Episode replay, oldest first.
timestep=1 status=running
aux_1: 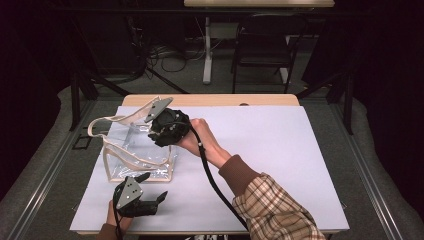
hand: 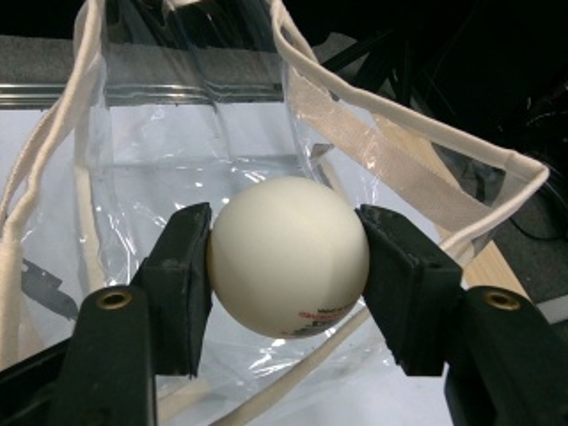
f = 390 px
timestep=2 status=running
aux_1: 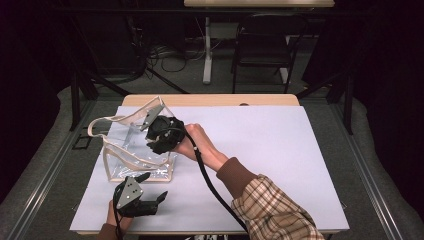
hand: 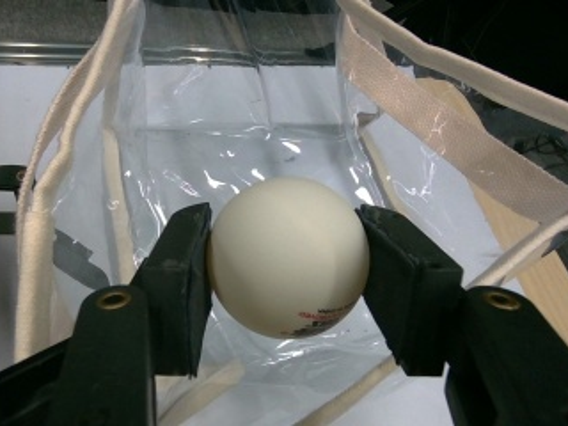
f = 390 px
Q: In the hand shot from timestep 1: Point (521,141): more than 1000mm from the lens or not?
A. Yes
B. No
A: A
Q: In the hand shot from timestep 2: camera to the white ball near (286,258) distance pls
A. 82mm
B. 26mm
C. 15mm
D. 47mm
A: A
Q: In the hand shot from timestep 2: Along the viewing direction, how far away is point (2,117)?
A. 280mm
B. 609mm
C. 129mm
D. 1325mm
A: A
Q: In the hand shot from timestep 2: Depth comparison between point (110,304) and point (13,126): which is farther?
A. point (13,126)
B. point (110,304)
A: A
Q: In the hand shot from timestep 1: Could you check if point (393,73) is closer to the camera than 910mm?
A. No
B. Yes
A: A
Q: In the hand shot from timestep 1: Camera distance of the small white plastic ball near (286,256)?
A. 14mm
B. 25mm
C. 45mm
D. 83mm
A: D
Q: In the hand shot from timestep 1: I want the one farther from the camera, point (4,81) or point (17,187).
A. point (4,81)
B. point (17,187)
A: A
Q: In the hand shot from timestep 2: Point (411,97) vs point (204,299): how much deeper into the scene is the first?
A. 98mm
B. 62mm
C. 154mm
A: C
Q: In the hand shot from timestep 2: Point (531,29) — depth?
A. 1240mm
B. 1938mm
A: A
